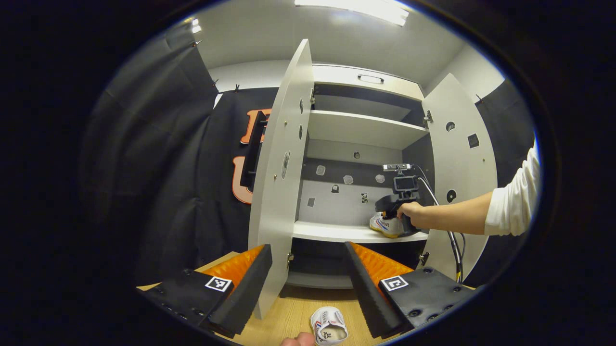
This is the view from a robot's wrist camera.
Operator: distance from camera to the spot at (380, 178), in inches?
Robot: approx. 28.0 in
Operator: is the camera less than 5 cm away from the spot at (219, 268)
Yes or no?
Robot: no
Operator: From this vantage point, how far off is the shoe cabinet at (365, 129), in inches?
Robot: approx. 23.9 in
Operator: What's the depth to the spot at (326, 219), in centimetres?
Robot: approx. 71.5 cm
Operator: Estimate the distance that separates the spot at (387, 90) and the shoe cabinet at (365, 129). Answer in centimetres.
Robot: approx. 23.9 cm
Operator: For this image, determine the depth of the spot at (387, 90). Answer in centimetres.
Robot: approx. 50.5 cm
